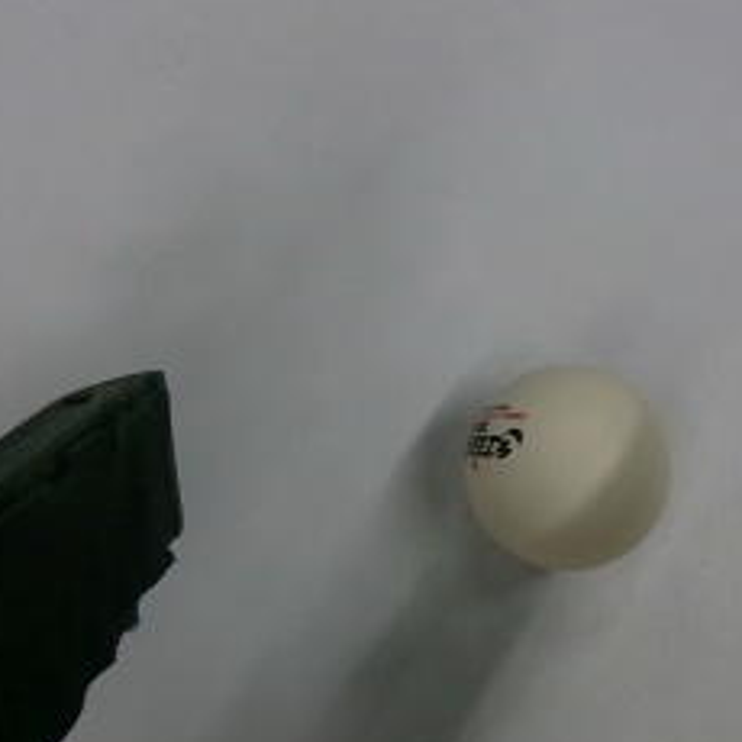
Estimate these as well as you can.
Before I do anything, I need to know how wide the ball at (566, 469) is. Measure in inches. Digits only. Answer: 1.5
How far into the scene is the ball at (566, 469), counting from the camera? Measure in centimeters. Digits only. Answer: 12.2
